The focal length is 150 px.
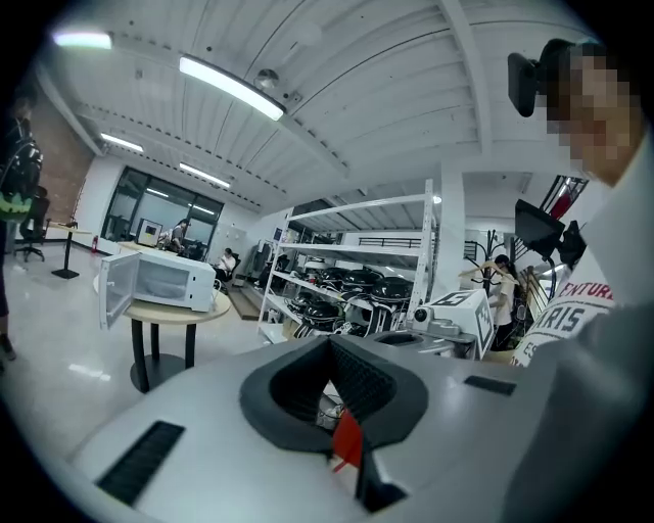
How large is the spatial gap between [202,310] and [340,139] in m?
2.56

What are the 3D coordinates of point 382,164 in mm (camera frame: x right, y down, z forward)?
(898, -1578, 2198)

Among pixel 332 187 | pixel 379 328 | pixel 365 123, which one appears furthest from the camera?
pixel 332 187

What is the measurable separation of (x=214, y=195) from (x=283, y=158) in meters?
3.67

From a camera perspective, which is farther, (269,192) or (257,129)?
(269,192)

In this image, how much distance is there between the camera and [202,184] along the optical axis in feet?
13.68

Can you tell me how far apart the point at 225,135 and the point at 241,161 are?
817 mm

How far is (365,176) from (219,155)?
3206 mm

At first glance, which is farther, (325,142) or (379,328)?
(325,142)

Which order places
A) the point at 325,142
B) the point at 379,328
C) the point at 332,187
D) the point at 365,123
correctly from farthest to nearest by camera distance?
the point at 332,187 → the point at 325,142 → the point at 365,123 → the point at 379,328

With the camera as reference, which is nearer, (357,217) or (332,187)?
(357,217)

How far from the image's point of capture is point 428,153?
1.66 m

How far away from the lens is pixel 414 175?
7.083 ft

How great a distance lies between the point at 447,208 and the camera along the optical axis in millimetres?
1292

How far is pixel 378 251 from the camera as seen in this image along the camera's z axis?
130.5 centimetres

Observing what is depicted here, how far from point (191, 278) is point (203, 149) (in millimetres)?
3644

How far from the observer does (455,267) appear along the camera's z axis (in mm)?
1116

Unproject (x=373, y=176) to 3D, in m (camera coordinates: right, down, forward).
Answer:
(0.791, -1.473, 2.402)

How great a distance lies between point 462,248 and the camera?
1.11 meters

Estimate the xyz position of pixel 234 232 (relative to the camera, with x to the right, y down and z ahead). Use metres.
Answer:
(-3.155, -0.994, 4.739)

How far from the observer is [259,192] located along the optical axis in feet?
13.80

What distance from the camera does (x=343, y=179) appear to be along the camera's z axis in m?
2.62

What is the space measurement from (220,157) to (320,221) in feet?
9.70
